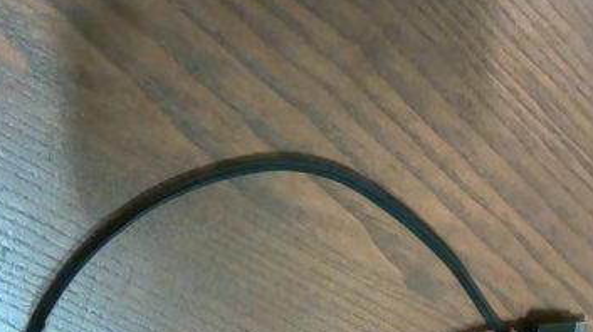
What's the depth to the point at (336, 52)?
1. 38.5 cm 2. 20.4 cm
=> 2.
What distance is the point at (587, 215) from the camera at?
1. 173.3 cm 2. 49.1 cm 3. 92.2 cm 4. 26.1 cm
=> 4.
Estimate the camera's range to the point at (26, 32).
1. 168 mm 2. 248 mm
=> 1.
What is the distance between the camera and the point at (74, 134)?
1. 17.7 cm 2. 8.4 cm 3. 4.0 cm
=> 1.
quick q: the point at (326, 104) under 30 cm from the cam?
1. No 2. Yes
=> 2.
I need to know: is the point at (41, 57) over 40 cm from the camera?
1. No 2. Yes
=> 1.
